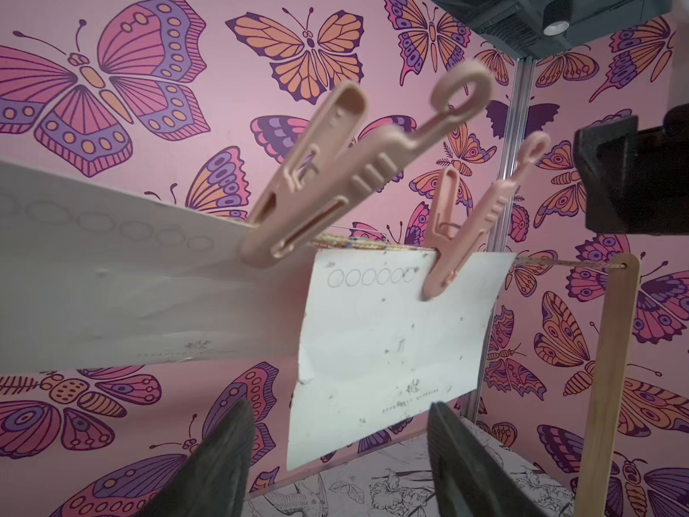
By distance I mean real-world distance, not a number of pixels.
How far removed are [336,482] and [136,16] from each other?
0.753 metres

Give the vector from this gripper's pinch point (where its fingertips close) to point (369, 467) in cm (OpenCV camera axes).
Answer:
(5.1, 35.4, 50.9)

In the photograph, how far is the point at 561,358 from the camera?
680 millimetres

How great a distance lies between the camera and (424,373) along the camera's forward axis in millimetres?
168

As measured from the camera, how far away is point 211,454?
0.234 feet

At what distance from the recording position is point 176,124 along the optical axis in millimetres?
393

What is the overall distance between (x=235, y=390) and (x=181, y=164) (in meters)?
0.344

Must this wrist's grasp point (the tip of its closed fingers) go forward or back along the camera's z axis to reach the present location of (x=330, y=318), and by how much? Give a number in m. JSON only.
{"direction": "forward", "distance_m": 0.022}

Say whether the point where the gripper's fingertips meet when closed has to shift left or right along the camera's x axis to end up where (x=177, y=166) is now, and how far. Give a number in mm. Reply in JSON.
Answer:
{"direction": "left", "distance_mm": 232}

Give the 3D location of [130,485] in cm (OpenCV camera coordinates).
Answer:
(-30.6, 30.5, 41.8)

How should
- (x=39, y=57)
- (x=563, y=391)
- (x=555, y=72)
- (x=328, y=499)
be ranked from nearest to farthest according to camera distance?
(x=39, y=57) → (x=328, y=499) → (x=563, y=391) → (x=555, y=72)

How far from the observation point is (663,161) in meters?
0.175

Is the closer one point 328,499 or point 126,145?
point 126,145

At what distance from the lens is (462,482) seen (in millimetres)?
69

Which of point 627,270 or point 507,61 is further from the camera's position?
point 507,61

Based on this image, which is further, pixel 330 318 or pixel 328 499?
pixel 328 499

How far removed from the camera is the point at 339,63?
1.703ft

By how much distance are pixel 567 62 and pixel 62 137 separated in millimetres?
997

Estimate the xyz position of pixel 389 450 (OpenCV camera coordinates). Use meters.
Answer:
(0.101, 0.404, 0.657)

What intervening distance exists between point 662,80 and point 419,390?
80.8cm

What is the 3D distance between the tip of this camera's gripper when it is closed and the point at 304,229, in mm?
59

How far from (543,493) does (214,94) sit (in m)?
0.920

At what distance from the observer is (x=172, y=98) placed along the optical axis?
0.387 meters

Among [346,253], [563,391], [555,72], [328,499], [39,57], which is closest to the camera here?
[346,253]

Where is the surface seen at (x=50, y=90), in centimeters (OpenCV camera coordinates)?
(-33.2, -17.8, 32.0)

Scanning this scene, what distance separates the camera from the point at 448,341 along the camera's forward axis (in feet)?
0.571

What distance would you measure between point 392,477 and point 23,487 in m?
0.560
